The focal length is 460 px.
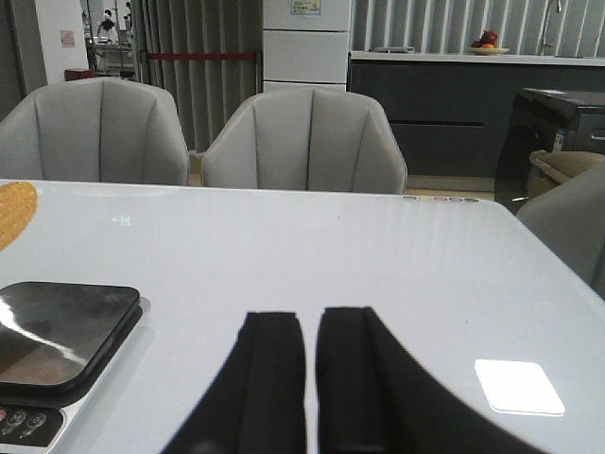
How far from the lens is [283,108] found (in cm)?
114.0

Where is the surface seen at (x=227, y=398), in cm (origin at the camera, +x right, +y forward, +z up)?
(-1.3, 8.6, -3.3)

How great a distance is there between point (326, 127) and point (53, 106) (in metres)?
0.658

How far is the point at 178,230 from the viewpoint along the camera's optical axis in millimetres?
696

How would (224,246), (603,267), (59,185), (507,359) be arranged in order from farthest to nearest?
1. (59,185)
2. (603,267)
3. (224,246)
4. (507,359)

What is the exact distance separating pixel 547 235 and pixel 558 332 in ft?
0.961

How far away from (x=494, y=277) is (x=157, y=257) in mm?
432

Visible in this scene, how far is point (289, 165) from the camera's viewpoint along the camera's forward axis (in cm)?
115.1

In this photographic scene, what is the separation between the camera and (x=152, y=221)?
725mm

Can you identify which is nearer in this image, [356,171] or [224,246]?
[224,246]

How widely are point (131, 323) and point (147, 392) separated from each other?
70 millimetres

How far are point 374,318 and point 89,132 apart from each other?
3.918 feet

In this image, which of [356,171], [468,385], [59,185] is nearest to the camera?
[468,385]

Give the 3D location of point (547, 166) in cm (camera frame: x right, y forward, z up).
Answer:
(79.0, 149.6, 15.6)

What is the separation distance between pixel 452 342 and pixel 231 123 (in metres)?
0.805

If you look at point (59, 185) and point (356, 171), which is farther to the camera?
point (356, 171)

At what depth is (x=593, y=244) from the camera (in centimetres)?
70.2

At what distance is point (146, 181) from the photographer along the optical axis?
113.4 centimetres

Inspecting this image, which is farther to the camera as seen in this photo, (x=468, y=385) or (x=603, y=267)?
(x=603, y=267)

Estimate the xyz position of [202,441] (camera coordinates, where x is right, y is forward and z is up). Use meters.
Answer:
(-0.015, 0.074, -0.035)

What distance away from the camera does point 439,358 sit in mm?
435

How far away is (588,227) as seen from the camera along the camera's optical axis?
70.2 cm

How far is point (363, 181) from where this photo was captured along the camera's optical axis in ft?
3.538
